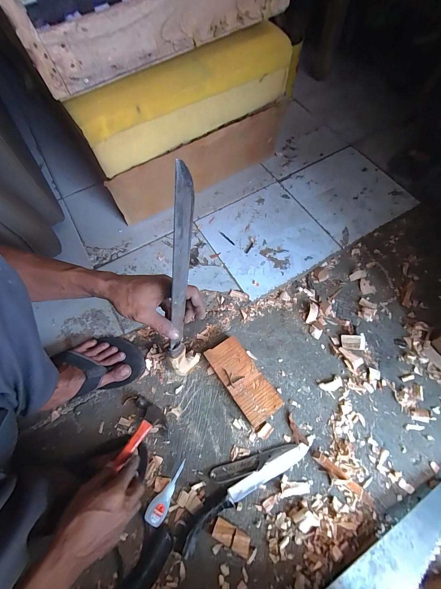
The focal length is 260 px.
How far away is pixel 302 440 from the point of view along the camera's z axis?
19.77 inches

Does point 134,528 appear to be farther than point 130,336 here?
No

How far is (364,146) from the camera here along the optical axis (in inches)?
32.81

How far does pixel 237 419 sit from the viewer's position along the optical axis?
1.729 feet

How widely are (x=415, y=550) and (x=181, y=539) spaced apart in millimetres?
385

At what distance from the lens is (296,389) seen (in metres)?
0.549

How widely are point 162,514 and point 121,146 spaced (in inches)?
27.72

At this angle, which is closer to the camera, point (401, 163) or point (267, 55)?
point (267, 55)

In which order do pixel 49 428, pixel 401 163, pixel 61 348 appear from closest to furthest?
pixel 49 428 < pixel 61 348 < pixel 401 163

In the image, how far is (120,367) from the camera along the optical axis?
0.549 metres

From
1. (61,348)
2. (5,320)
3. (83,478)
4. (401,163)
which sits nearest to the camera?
(5,320)

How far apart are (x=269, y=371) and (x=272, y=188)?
52.6 centimetres

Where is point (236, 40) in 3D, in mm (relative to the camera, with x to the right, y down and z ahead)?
(33, -505, 513)

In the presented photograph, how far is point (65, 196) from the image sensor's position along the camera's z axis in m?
0.779

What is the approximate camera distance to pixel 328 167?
0.789 m

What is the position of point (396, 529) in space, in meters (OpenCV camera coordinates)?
(0.295, 0.394, 0.431)

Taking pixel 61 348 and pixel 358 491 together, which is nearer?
pixel 358 491

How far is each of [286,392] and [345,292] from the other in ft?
0.947

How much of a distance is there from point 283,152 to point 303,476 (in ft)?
2.857

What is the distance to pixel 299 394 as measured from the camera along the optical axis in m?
0.545

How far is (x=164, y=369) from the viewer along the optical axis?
0.577 metres

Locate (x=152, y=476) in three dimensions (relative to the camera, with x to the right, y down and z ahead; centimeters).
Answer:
(-12.9, 34.5, 48.7)

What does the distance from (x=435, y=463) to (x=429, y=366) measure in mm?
182
